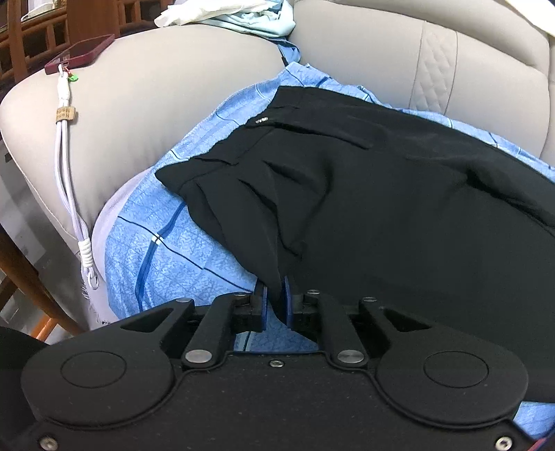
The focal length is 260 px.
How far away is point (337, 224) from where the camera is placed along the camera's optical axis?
18.8 cm

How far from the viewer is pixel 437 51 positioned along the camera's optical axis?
0.373 metres

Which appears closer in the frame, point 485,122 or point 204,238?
point 204,238

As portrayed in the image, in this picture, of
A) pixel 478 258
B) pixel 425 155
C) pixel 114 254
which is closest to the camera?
pixel 478 258

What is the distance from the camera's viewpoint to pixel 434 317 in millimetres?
140

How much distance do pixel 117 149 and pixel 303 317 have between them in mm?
262

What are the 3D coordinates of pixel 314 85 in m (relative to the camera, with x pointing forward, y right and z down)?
(0.483, 0.077, -0.281)

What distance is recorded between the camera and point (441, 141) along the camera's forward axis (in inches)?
10.57

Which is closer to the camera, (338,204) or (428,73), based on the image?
(338,204)

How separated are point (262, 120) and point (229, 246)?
184mm

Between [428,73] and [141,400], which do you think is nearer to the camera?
[141,400]

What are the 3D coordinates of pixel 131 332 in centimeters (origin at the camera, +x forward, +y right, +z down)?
(6.4, -4.4, 3.4)

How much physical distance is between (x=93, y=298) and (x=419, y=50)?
693 mm

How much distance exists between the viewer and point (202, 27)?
1.320 feet

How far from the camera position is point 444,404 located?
3.6cm

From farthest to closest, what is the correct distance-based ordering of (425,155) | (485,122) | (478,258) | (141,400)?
(485,122) → (425,155) → (478,258) → (141,400)

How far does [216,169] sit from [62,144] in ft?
0.561

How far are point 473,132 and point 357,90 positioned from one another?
25.7 centimetres

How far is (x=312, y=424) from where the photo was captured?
39mm

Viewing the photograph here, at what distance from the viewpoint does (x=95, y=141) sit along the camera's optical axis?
8.55 inches

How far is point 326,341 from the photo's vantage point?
7.0 centimetres

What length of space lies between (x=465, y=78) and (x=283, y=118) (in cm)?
42.5

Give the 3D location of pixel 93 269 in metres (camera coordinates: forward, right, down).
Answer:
(0.226, -0.199, 0.053)
